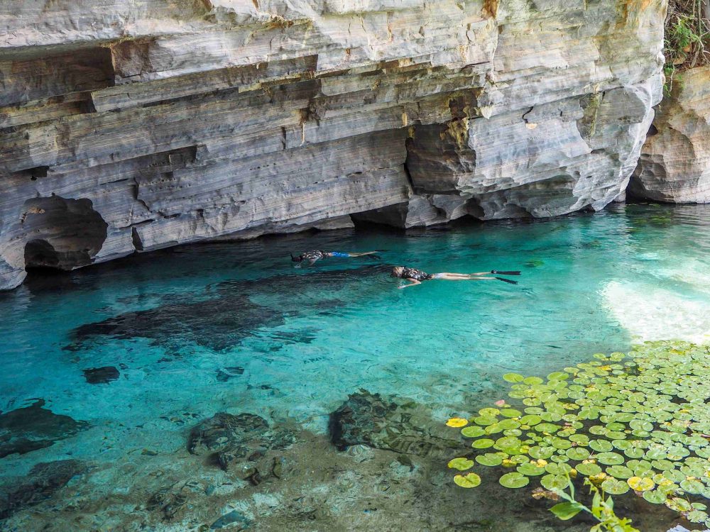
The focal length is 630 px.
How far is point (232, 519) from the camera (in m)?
4.285
